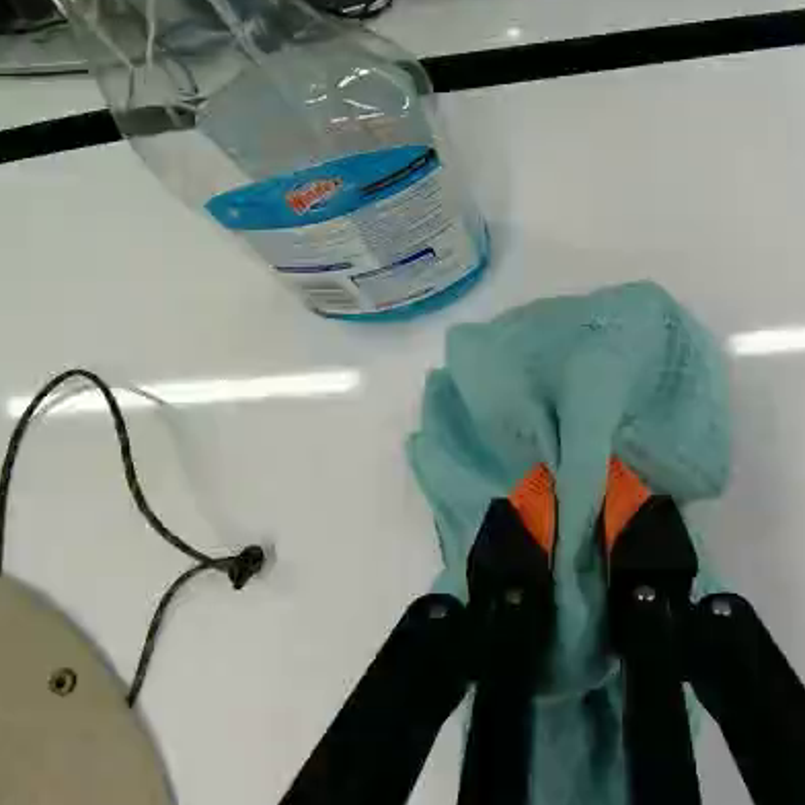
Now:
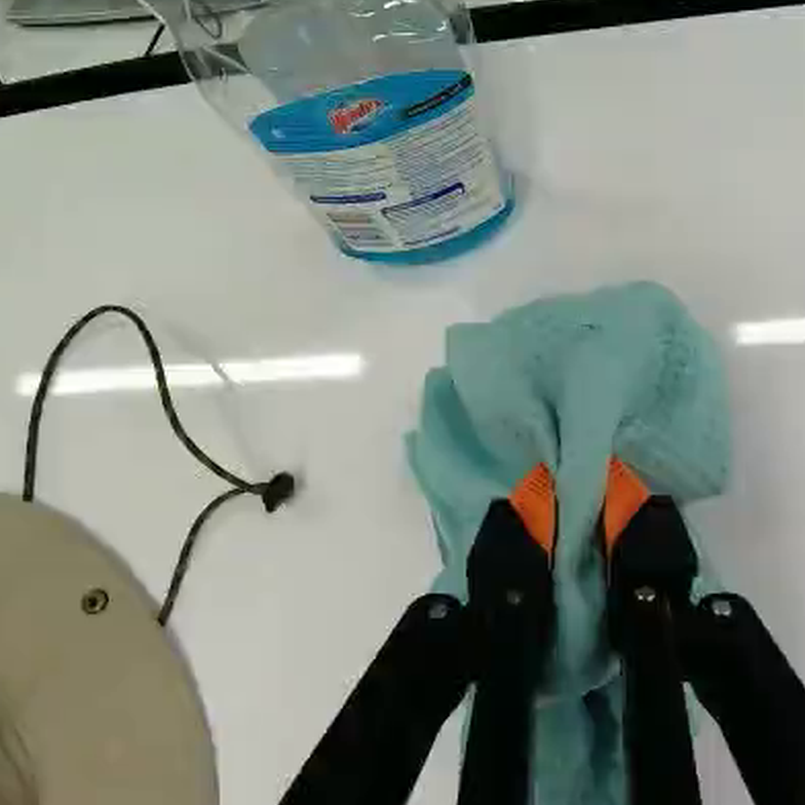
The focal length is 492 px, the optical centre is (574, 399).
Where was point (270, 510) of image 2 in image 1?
[237, 586]
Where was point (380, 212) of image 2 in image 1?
[348, 279]
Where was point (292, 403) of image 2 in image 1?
[263, 470]
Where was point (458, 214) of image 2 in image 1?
[431, 276]
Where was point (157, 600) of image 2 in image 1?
[125, 680]
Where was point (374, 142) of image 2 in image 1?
[336, 218]
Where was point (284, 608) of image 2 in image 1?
[254, 690]
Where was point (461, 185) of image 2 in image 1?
[430, 250]
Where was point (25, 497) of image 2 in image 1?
out of view
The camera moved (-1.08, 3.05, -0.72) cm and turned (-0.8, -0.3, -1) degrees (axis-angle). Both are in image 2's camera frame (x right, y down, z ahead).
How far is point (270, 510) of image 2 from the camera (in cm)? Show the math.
In image 1: (237, 586)
Lens distortion: small
With the camera's turn undone = (237, 586) rotated by (0.8, 0.3, 1) degrees = (239, 572)
Shift in y = 572 - 510 = 62 px
Pixels from centre = 572 - 399 = 173 px
Depth = (focal length · move down - pixels from centre · move ahead) / shift = (492 · 3.05 - 173 · (-0.72)) / 62 = (1500.6 - (-124.56)) / 62 = 1625.16 / 62 = 26.2 cm
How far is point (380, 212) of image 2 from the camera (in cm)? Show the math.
In image 1: (348, 279)
Lens distortion: small
With the camera's turn undone = (348, 279) rotated by (0.8, 0.3, 1) degrees = (353, 268)
Shift in y = 268 - 212 = 56 px
Pixels from centre = 268 - 399 = -131 px
Depth = (focal length · move down - pixels from centre · move ahead) / shift = (492 · 3.05 - (-131) · (-0.72)) / 56 = (1500.6 - 94.32) / 56 = 1406.28 / 56 = 25.1 cm
